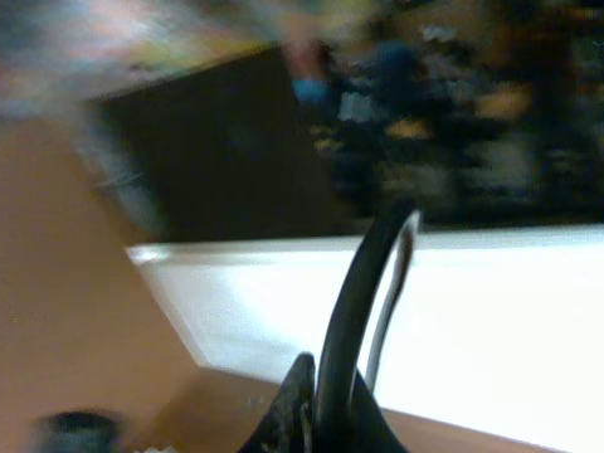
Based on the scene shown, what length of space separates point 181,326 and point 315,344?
42.7 cm

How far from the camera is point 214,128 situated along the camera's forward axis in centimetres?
102.2

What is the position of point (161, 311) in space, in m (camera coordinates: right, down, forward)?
(-0.364, 0.222, 1.091)

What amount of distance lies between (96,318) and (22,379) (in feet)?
0.569

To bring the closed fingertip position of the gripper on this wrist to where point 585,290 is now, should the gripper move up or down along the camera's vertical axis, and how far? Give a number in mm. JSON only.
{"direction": "down", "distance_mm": 47}

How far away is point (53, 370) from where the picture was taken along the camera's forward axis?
0.886m

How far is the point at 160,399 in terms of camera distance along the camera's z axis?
3.536 feet

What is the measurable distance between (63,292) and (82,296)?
4.1cm

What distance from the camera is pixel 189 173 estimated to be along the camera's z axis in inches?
41.86

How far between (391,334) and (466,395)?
17.0 cm

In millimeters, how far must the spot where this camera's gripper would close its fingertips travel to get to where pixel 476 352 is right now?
649

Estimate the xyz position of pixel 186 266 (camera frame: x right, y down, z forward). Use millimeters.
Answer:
(-284, 99, 1037)

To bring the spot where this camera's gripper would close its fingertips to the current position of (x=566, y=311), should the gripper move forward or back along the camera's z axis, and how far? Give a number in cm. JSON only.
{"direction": "forward", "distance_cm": 43.1}

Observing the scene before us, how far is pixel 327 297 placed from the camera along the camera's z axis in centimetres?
79.6

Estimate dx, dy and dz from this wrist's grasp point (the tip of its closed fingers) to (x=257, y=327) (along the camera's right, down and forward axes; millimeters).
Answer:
(-111, 210, 901)

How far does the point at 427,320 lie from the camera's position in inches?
26.80

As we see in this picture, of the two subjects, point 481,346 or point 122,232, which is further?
point 122,232

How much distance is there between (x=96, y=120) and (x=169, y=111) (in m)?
0.193

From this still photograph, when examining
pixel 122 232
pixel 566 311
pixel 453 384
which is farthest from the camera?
pixel 122 232

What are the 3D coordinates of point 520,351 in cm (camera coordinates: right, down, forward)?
(33.5, 19.2, 60.3)

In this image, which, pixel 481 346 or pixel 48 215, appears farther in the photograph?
pixel 48 215

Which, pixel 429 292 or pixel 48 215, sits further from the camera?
pixel 48 215

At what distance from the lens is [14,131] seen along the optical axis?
86.4 centimetres

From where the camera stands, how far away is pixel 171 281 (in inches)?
43.75

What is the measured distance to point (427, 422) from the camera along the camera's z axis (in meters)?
0.807

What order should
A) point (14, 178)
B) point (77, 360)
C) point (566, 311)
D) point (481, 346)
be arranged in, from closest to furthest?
point (566, 311) < point (481, 346) < point (14, 178) < point (77, 360)

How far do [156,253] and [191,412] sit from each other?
42.9 centimetres
